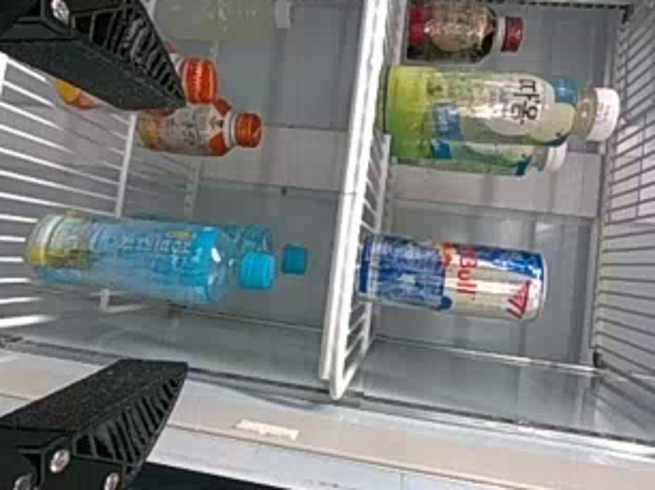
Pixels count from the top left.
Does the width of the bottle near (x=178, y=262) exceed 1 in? yes
